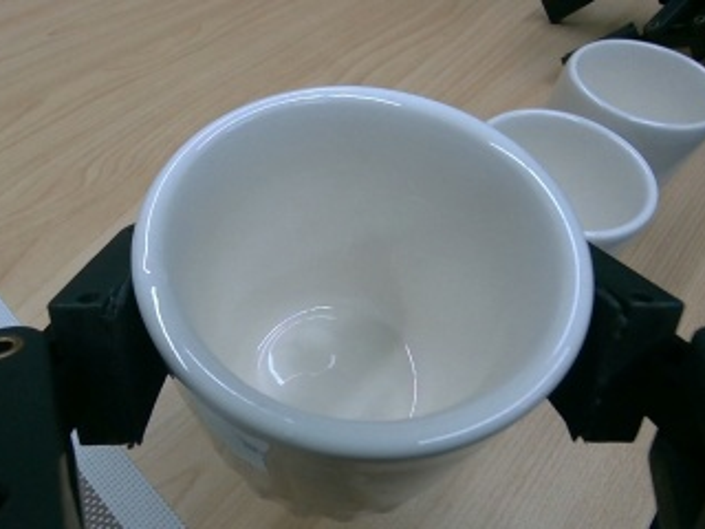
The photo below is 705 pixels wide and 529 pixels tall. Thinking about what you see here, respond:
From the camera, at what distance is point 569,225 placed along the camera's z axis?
8.6cm

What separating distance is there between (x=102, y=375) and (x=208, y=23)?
0.33 metres

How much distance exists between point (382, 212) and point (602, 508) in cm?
14.3

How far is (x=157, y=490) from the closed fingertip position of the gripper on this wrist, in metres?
0.12

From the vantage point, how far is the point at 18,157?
24.1 centimetres

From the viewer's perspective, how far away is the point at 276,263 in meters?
0.12

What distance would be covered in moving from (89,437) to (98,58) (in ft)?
0.99

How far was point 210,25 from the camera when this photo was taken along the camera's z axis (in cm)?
33.1

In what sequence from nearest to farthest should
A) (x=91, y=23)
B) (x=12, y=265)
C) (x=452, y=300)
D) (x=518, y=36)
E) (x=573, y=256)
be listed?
(x=573, y=256)
(x=452, y=300)
(x=12, y=265)
(x=91, y=23)
(x=518, y=36)

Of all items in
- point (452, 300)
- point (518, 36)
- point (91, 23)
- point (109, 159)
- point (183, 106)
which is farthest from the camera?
point (518, 36)

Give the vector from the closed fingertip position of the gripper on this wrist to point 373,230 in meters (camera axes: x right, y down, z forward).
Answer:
(0.010, -0.004, 0.009)

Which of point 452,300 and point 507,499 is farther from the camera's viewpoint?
point 507,499

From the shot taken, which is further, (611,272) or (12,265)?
(12,265)

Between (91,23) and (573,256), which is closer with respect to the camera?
(573,256)

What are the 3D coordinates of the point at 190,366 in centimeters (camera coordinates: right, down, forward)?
(-2.2, 1.4, 6.4)

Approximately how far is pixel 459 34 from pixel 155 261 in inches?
13.36

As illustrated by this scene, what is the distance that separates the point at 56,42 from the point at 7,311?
8.38 inches

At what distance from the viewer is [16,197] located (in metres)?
0.23

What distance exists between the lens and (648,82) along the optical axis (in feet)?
0.73

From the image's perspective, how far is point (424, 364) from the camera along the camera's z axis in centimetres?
11.9

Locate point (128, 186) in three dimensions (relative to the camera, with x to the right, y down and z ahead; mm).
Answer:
(-115, -40, 237)

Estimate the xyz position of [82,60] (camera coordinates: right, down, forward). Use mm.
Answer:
(-176, -133, 295)

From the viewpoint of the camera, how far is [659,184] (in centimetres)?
22.1

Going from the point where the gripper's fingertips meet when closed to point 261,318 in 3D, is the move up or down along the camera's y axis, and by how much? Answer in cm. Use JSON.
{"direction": "down", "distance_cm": 1.9}

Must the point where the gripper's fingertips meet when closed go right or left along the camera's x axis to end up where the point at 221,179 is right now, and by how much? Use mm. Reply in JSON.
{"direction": "left", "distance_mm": 21}

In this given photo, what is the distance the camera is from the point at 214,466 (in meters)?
0.17

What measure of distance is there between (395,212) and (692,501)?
7.1 centimetres
